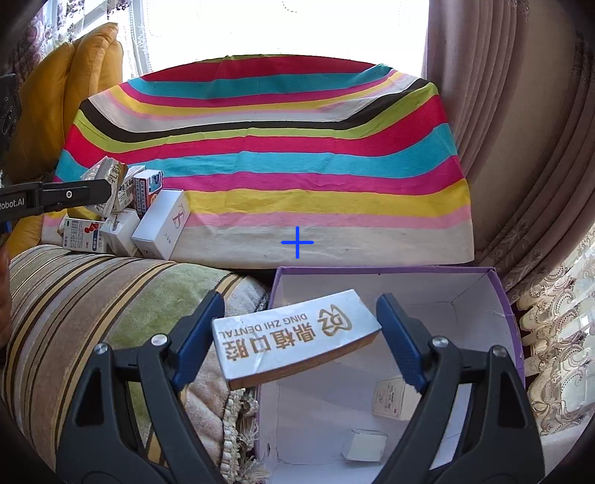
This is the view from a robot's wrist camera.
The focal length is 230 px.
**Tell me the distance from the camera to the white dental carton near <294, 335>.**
9.2cm

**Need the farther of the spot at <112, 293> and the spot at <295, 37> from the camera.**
the spot at <295, 37>

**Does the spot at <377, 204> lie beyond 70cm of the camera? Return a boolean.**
false

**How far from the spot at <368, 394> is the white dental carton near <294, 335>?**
23.7cm

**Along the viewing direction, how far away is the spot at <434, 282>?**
26.3cm

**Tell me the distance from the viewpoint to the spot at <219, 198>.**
30.8cm

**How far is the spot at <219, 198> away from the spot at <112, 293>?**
20.3cm

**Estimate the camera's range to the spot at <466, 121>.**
36.9cm

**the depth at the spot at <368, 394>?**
23.4cm

